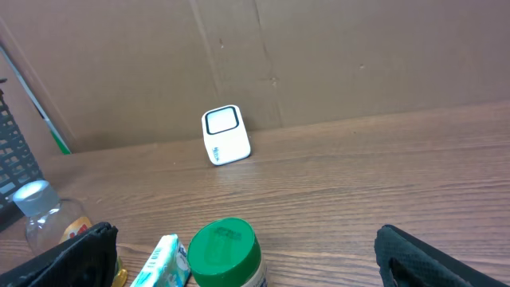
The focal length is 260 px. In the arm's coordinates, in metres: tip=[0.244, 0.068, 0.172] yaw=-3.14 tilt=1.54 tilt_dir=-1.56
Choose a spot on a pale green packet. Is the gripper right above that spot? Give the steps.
Pale green packet: at (165, 270)
Spot straight below the gripper: below the image
Offset right in the image ≈ -0.134 m
Offset up in the image ≈ 0.115 m
Image right, in the arm's axes = (cos(yaw), sin(yaw)) = (cos(-3.14), sin(-3.14)) = (-1.000, -0.002)
Image up, in the arm's axes = (-sin(yaw), cos(yaw)) = (0.002, -1.000)
Move = offset right × image right + offset up × image up = -0.134 × (-1.000, -0.002) + 0.115 × (0.002, -1.000) = (0.134, -0.115) m
Goal = tip + move = (0.244, 0.068) + (0.134, -0.115) = (0.378, -0.047) m
Length of the move = √(0.134² + (-0.115)²) = 0.177 m
Lined up (within 0.02 m)? 0.177 ≥ 0.02, so no
